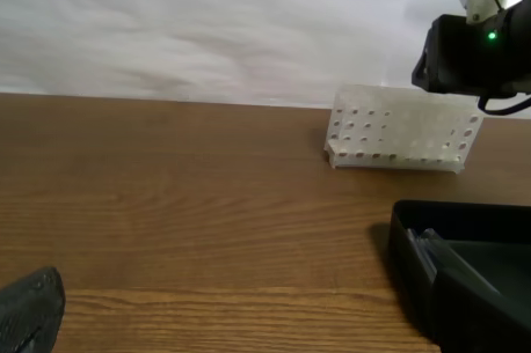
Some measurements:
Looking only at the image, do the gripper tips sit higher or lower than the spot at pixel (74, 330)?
higher
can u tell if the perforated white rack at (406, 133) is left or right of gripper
right
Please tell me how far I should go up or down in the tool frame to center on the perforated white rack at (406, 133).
116mm down
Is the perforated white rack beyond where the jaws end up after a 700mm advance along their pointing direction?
no
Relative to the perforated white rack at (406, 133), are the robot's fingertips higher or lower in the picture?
lower
